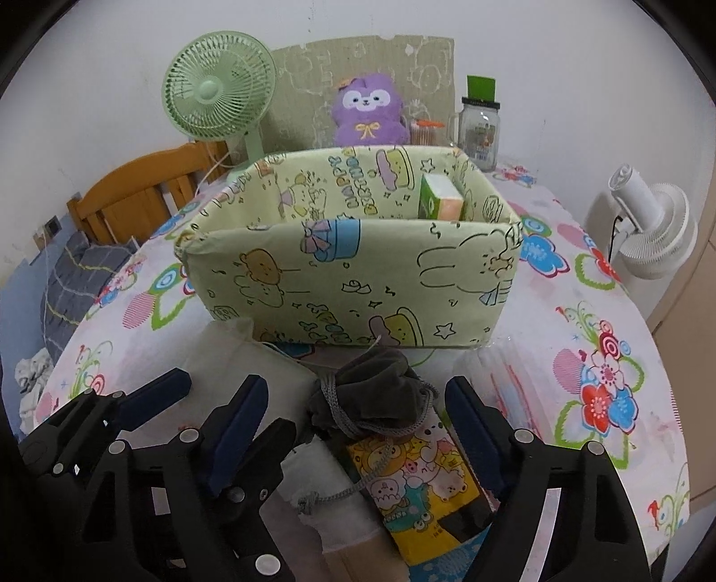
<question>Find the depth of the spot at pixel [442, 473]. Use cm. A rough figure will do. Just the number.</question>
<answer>11</answer>
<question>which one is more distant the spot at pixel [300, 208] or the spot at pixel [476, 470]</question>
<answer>spot at pixel [300, 208]</answer>
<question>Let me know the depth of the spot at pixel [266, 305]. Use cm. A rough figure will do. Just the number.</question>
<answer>16</answer>
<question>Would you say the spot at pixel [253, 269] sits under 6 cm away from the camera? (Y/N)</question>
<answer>N</answer>
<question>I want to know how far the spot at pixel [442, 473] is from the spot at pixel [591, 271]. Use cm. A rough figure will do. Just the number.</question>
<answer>28</answer>
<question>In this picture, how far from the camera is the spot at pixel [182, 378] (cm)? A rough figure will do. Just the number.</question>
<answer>14</answer>
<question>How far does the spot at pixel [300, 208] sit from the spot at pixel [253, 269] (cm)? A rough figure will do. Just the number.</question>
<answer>15</answer>
